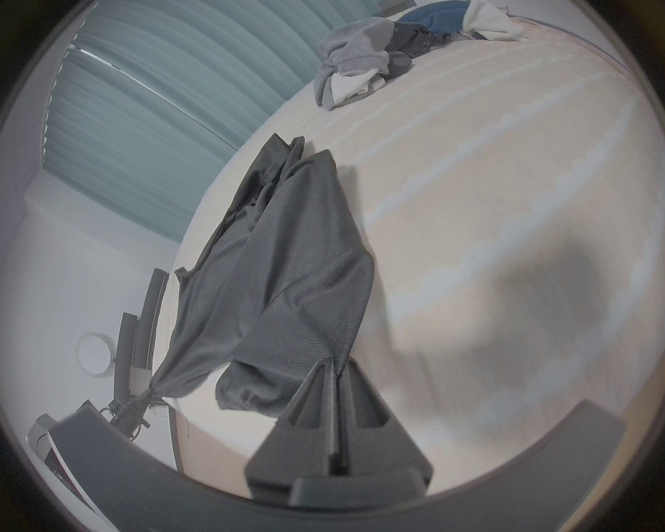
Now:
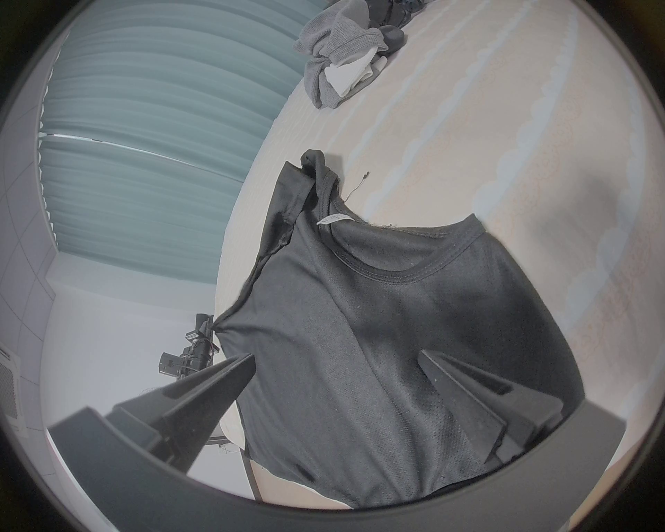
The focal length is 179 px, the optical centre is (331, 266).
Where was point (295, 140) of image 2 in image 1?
[292, 126]
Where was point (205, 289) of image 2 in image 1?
[171, 246]
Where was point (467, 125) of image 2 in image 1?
[401, 148]
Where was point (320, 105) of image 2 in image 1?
[320, 104]
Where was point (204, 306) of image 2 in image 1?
[163, 263]
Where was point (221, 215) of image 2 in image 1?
[206, 176]
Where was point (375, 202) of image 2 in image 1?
hidden
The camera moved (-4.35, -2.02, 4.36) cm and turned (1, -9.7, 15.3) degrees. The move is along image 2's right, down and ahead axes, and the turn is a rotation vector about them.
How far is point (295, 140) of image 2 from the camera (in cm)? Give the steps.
Match in image 1: (292, 126)
Lens distortion: too large to triangulate
Depth ≈ 37.7 cm
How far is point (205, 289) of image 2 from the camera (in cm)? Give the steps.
Match in image 1: (171, 246)
Lens distortion: too large to triangulate
Depth ≈ 218.3 cm
